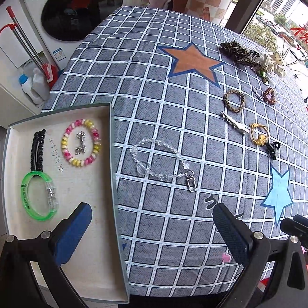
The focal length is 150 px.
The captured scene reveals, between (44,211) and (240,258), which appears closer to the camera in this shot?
(240,258)

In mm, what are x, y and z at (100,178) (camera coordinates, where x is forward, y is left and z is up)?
(195, 75, -34)

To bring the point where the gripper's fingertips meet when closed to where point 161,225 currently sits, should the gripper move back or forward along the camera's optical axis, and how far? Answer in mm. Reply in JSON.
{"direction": "forward", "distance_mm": 64}

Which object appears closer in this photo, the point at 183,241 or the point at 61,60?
the point at 183,241

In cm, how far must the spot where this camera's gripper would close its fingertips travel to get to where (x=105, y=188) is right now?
9.2

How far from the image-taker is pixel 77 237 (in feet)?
0.254

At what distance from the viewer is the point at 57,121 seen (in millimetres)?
203

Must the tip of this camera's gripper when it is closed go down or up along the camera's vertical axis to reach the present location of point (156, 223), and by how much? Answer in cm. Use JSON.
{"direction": "down", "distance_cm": 5.7}

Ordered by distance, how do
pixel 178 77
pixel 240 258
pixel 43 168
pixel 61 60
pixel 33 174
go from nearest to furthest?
1. pixel 240 258
2. pixel 33 174
3. pixel 43 168
4. pixel 178 77
5. pixel 61 60

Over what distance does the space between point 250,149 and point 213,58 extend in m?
0.232

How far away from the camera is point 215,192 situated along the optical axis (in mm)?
210

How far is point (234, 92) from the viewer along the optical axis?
10.04 inches

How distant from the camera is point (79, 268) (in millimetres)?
158

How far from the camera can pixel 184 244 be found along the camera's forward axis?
18.8cm

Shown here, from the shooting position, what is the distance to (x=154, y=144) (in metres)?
0.218

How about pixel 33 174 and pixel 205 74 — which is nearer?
pixel 33 174

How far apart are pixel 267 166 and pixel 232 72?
228 mm

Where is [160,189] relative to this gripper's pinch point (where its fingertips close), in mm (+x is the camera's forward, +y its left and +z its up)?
(75, -11, -9)

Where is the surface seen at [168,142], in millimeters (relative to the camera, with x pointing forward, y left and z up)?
(221, -22, 18)

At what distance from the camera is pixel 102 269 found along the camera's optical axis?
163 mm

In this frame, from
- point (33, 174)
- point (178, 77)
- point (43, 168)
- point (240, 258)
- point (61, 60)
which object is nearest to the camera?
point (240, 258)

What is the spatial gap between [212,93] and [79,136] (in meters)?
0.248

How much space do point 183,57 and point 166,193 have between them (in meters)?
0.284

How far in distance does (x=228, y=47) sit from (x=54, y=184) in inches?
18.95

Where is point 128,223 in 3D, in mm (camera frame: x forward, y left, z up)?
(189, 37, -99)

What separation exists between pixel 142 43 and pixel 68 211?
0.366 metres

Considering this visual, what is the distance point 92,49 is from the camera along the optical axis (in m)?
0.250
